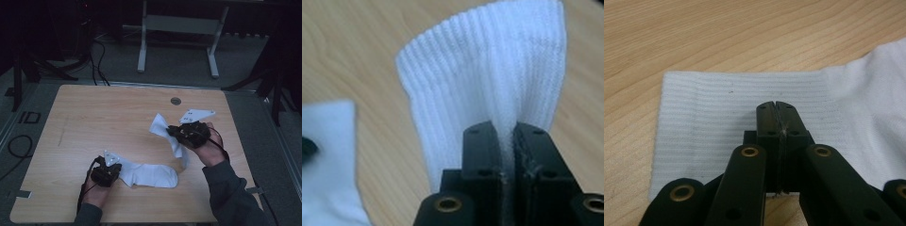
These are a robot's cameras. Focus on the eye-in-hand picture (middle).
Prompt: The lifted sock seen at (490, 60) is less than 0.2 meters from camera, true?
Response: yep

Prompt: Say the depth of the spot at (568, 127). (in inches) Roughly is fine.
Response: 13

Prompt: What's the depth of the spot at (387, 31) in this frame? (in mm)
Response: 416

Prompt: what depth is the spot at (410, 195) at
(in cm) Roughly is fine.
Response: 29

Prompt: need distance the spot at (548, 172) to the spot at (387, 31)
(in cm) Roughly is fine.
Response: 37

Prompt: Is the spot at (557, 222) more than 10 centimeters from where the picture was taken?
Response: nope

